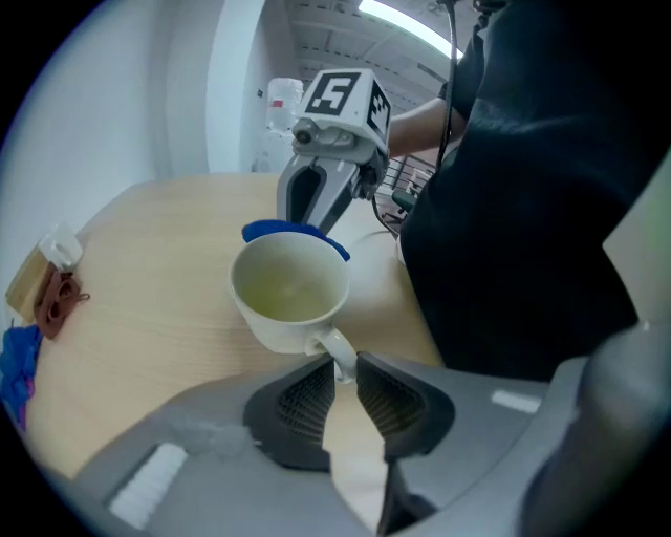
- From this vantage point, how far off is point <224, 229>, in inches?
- Roughly 10.4 in from the viewpoint.
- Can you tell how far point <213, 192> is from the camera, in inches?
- Looks like 14.6 in.
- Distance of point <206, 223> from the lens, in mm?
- Roughly 268 mm.
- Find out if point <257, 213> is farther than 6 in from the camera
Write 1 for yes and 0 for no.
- 1
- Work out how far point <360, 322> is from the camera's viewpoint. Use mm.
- Somewhere near 206 mm.
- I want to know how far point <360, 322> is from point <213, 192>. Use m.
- Straight line: 0.530 m.
